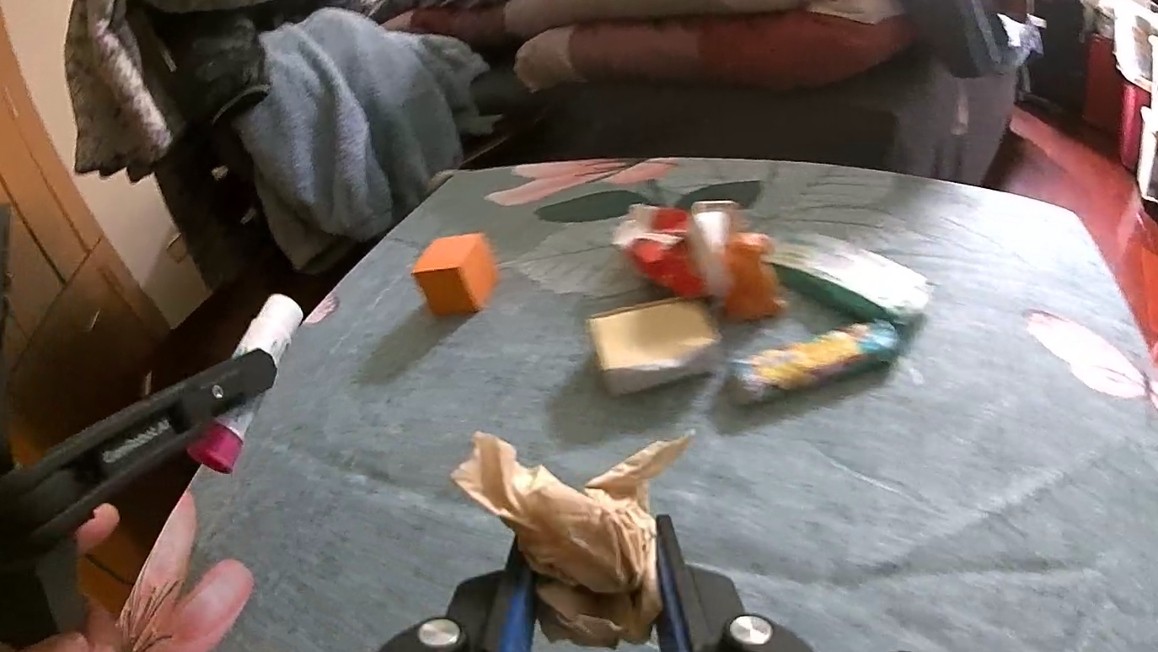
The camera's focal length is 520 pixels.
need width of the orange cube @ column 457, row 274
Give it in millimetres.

51 mm wide.

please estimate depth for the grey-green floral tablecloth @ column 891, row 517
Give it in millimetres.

Somewhere near 166 mm.

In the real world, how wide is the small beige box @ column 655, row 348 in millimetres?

Around 56 mm across.

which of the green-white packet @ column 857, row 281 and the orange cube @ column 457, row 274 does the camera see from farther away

The orange cube lies farther out.

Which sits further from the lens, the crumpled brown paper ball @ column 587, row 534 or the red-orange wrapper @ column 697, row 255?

The farther one is the red-orange wrapper.

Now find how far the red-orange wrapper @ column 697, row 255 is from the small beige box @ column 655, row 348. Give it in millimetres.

approx 50 mm

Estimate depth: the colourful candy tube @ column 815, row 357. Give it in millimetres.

210 mm or so.

